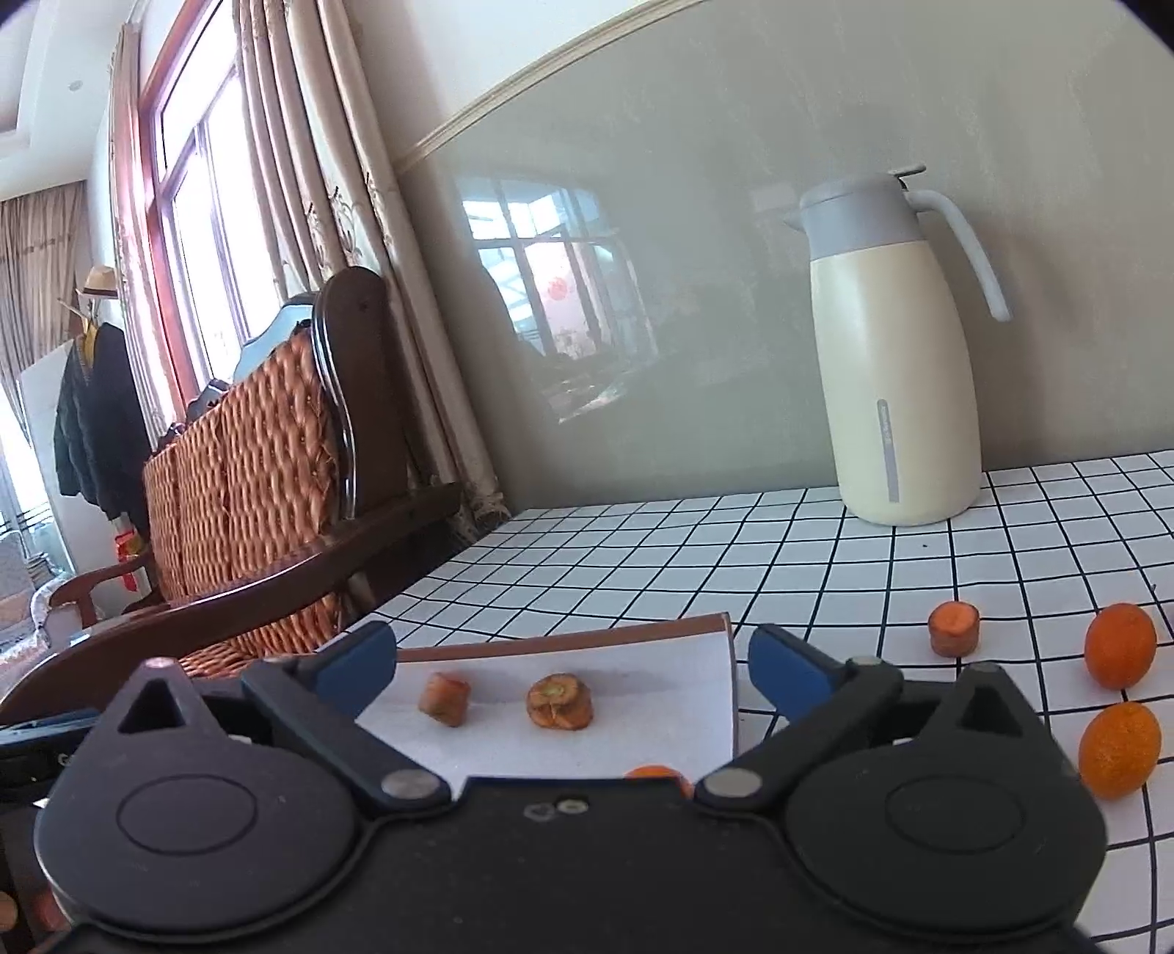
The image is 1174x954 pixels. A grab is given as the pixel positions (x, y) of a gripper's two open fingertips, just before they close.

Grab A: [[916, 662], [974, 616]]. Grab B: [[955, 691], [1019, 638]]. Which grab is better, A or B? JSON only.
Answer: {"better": "A", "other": "misses"}

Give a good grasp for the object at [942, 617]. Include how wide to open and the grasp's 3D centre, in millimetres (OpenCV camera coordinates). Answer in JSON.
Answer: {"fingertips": [[917, 628], [990, 654]], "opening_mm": 49, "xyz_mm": [200, 75, 234]}

